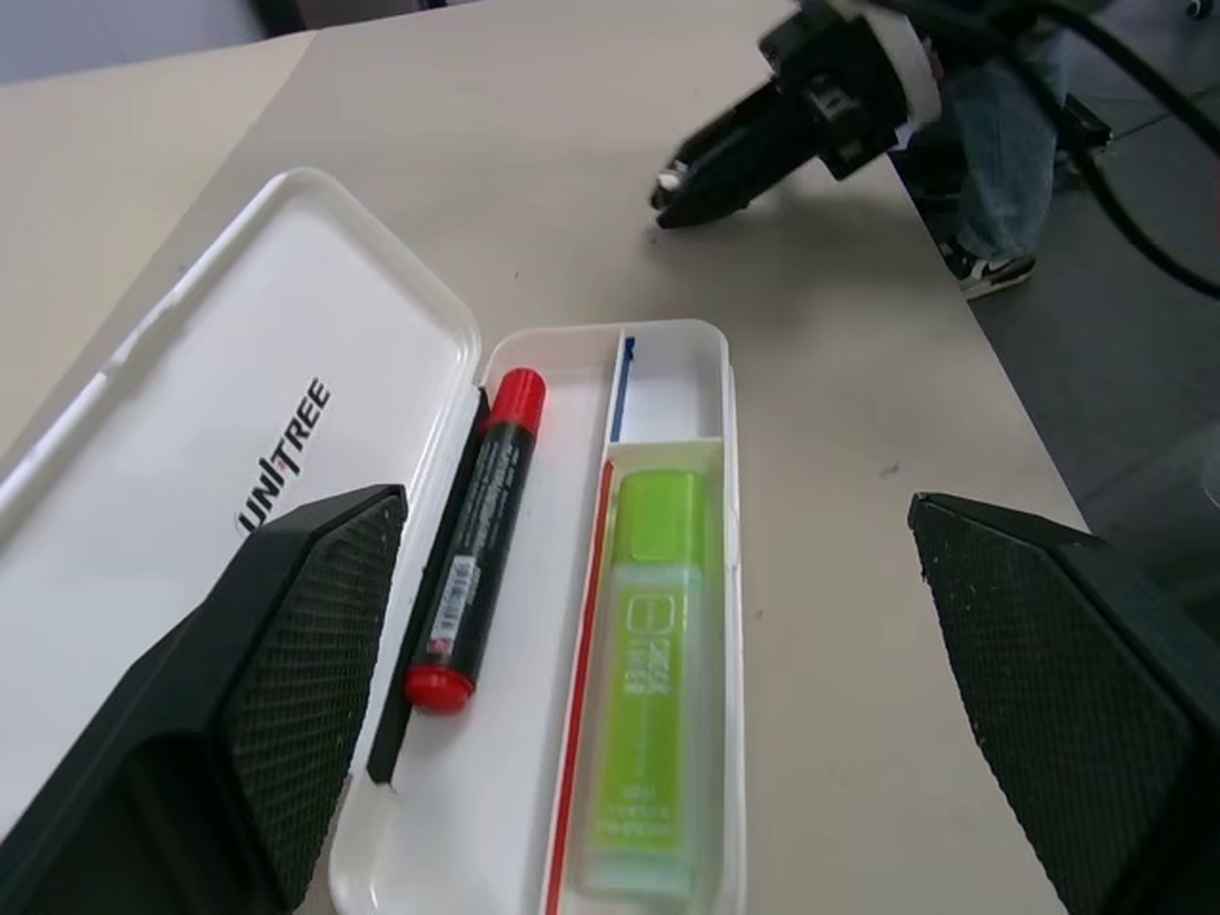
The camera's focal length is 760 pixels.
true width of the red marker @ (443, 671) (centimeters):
1.6
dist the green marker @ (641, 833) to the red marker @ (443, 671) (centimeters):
6.0
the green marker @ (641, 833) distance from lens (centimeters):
16.2
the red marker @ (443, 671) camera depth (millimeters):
185
